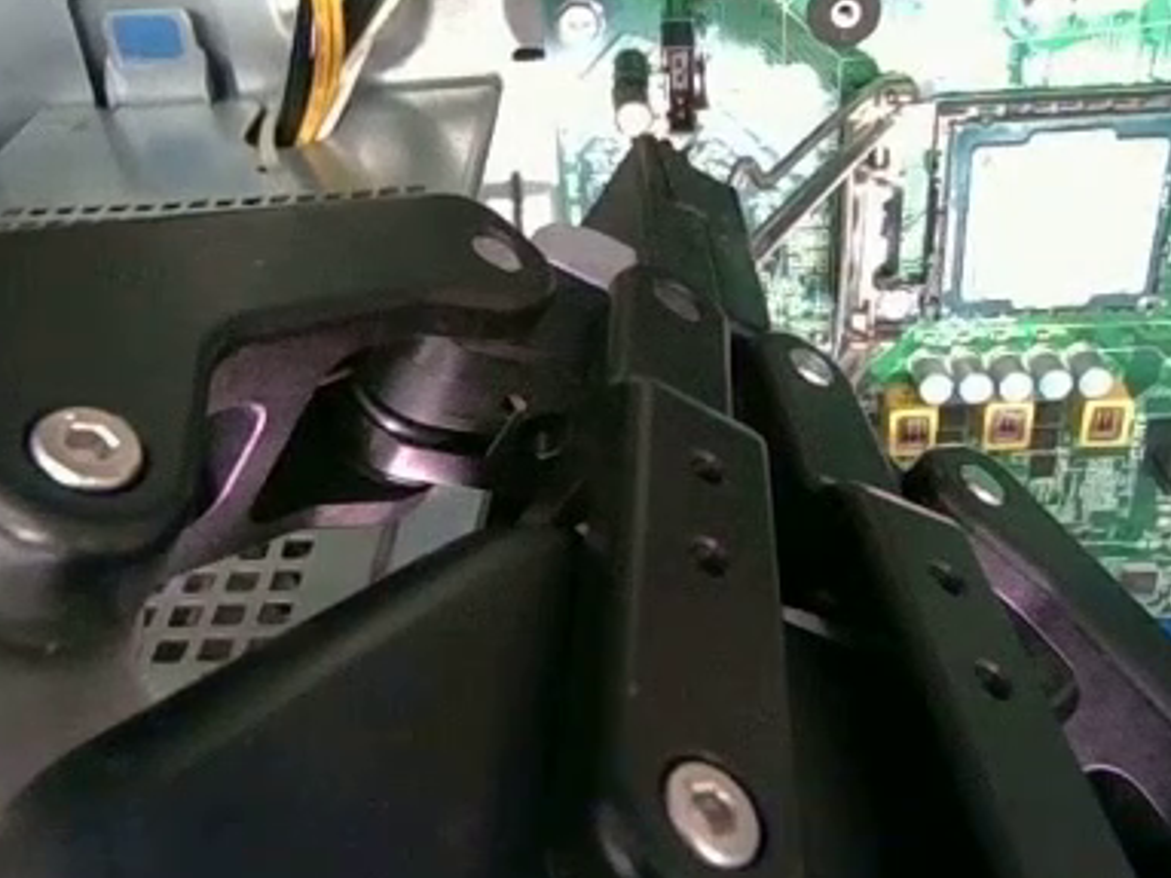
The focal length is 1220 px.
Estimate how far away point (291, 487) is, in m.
0.11
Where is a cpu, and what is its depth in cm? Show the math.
Pixel: (1065, 209)
Edges: (946, 216), (1169, 207)
Apparent size = √((1169 - 946)² + (216 - 207)²) = 223 px
Real size ≈ 3.8 cm
Depth = focal length × real size / apparent size = 1220 × 3.8 / 223 = 20.8 cm
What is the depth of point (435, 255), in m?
0.11
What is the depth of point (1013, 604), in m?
0.11
